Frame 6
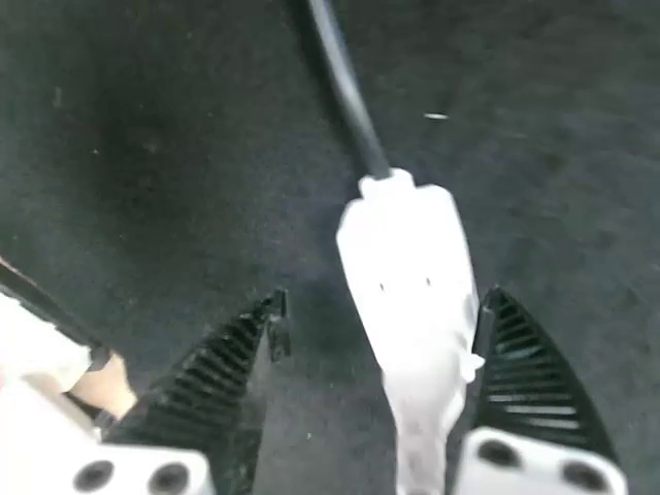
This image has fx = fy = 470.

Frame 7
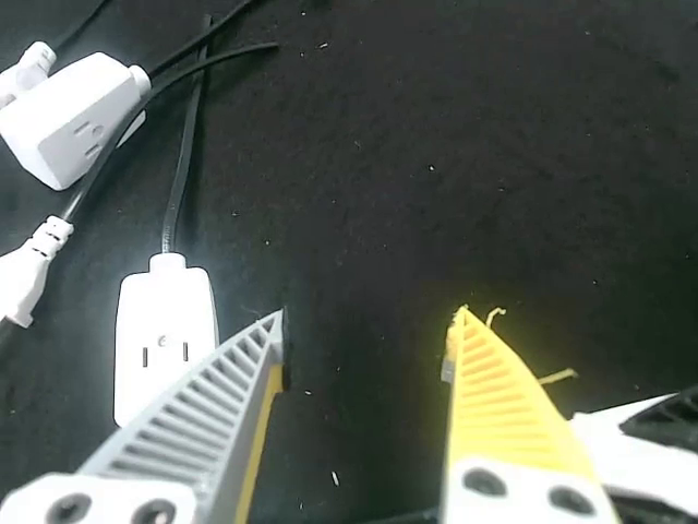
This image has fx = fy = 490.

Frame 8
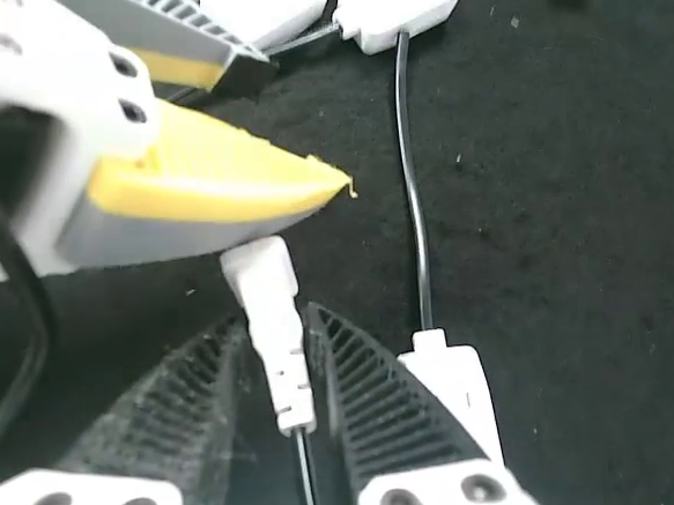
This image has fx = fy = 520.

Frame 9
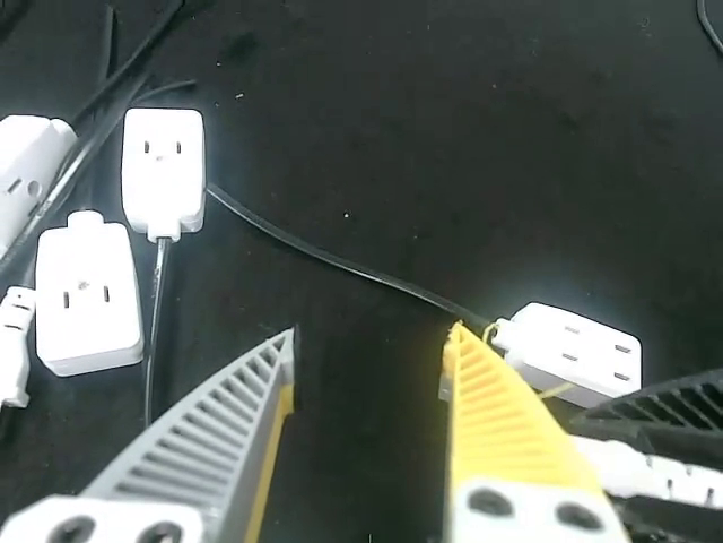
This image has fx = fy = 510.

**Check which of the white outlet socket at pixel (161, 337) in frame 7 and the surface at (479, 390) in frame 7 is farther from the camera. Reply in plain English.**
Looks like the white outlet socket at pixel (161, 337) in frame 7.

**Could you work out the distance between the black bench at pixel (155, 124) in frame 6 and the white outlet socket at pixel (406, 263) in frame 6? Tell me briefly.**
About 7.7 centimeters apart.

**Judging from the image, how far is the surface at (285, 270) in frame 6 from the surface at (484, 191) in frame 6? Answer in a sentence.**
It's about 6.2 centimeters.

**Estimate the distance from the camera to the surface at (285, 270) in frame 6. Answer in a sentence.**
It's roughly 14.4 centimeters from the lens.

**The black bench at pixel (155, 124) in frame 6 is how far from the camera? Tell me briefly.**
Somewhere near 12.4 centimeters.

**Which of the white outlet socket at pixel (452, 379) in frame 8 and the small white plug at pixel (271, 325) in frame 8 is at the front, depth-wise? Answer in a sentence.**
The small white plug is the nearer one.

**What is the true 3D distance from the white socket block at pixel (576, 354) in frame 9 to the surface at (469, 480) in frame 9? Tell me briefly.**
Around 12.4 centimeters, point to point.

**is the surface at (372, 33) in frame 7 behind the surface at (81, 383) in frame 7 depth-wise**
yep

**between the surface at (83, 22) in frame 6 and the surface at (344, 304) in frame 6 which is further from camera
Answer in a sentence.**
My answer is the surface at (344, 304) in frame 6.

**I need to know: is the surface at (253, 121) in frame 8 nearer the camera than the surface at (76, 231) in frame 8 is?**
nope

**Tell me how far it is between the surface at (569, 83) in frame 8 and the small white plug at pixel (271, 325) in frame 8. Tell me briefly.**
Approximately 20.6 centimeters.

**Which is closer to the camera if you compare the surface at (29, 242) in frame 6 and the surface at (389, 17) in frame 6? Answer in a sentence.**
It's the surface at (389, 17) in frame 6.

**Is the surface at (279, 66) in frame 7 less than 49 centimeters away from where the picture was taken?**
yep

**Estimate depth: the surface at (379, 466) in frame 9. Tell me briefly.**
About 18.4 centimeters from the camera.

